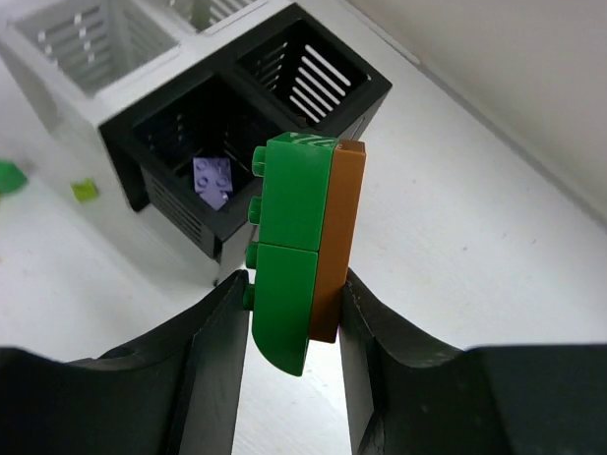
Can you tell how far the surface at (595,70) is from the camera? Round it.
0.41 meters
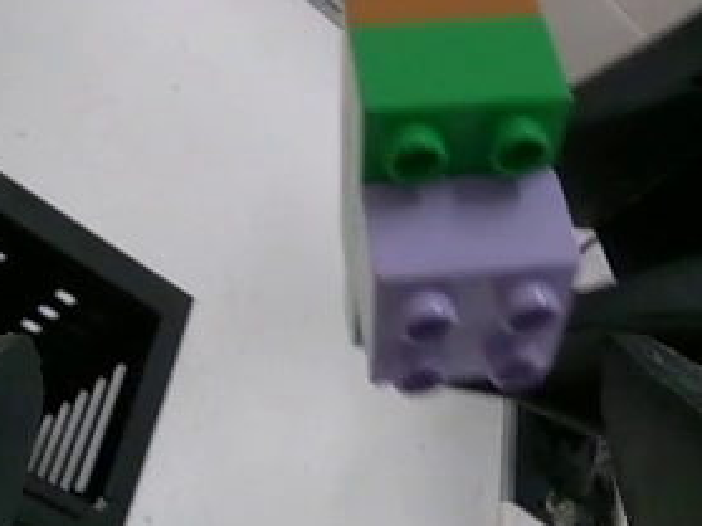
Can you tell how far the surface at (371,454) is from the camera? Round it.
0.58 meters
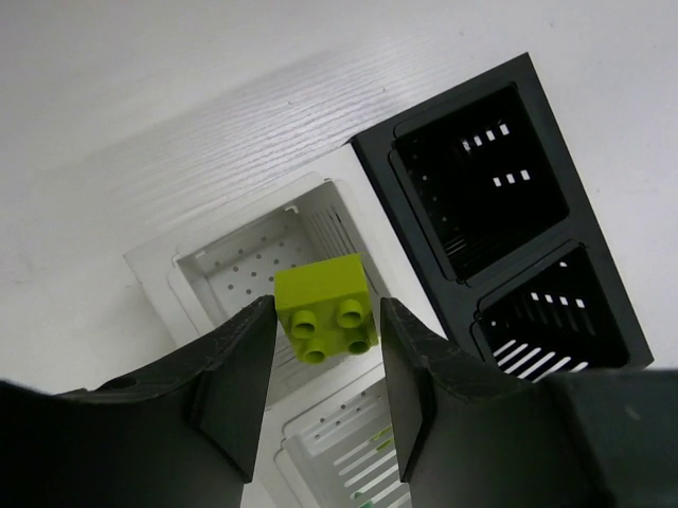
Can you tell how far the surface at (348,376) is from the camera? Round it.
0.19 meters
